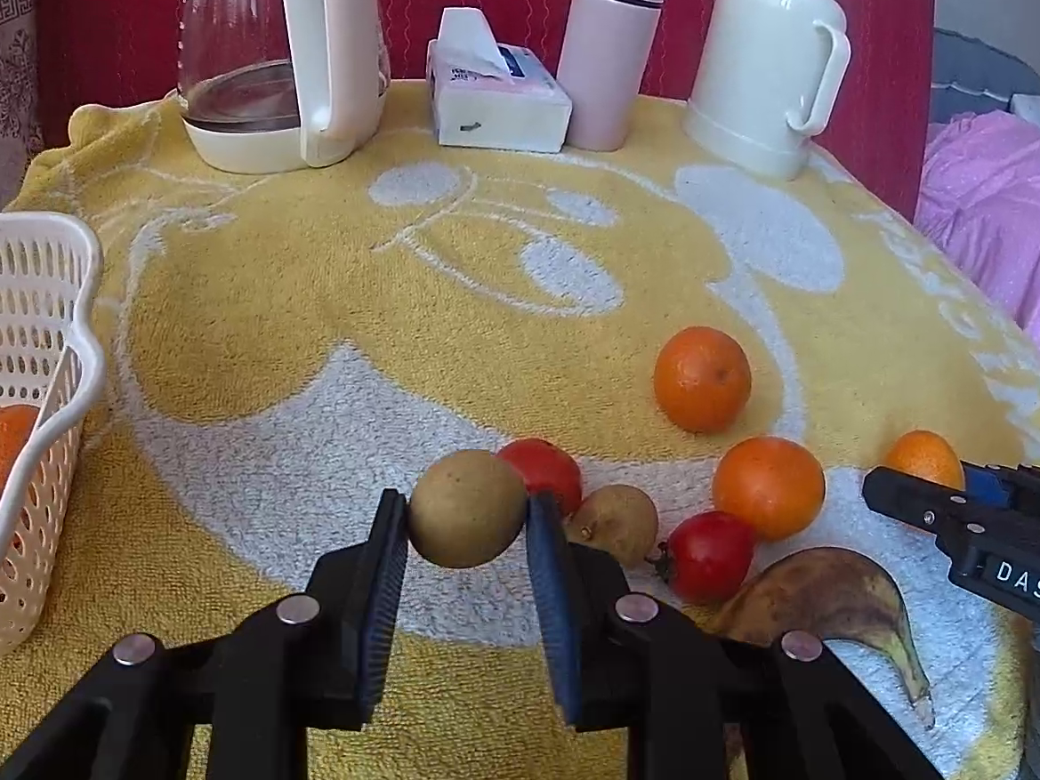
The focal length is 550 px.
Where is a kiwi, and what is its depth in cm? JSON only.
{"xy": [465, 509], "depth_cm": 11.2}
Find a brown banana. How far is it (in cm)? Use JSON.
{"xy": [829, 602], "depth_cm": 12.6}
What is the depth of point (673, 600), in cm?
14.8
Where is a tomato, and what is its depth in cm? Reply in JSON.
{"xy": [547, 468], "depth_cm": 15.8}
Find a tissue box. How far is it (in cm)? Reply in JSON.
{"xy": [494, 94], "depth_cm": 33.5}
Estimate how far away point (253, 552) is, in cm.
15.1
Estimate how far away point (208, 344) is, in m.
0.206
